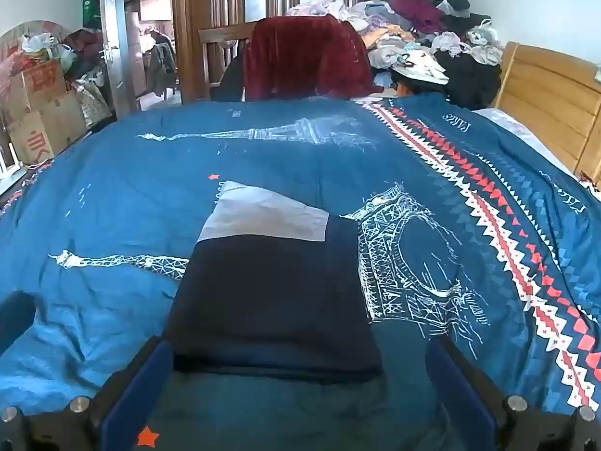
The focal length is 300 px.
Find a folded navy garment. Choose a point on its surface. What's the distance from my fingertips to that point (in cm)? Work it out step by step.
Where the fingertips would meet: pixel (297, 341), depth ≈ 12.9 cm
Folded navy garment: pixel (272, 310), depth ≈ 35.7 cm
Forward = object depth - fingertip depth = 35.7 - 12.9 = 22.8 cm
Right of the fingertips ≈ -2.8 cm
Down from the fingertips ≈ 2.5 cm
Total distance = √(forward² + right² + down²) = √(22.8² + (-2.8)² + 2.5²) = 23.1 cm
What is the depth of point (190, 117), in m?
1.03
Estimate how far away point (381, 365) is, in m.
0.31
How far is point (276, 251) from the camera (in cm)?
43.7
